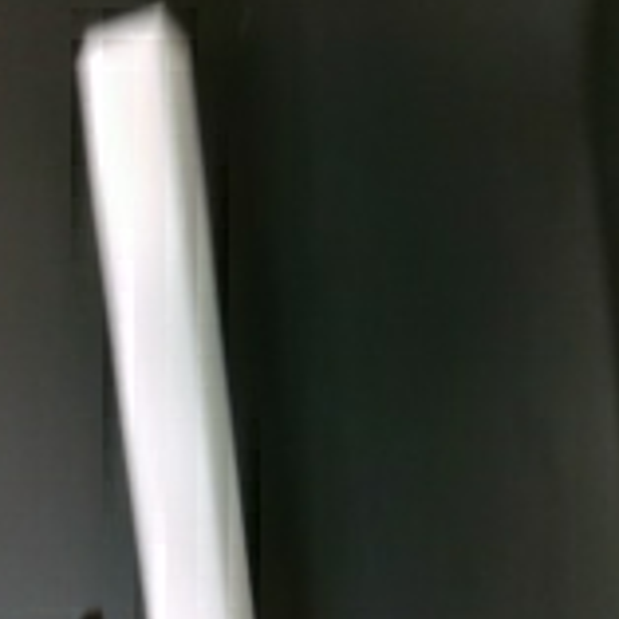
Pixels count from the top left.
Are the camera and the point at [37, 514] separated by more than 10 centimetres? Yes
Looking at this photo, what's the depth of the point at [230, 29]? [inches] 7.3 inches
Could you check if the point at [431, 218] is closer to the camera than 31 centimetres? Yes
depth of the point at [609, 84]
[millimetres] 182 millimetres
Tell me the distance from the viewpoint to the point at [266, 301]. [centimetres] 18.9 centimetres
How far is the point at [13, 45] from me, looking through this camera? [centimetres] 19.0 centimetres
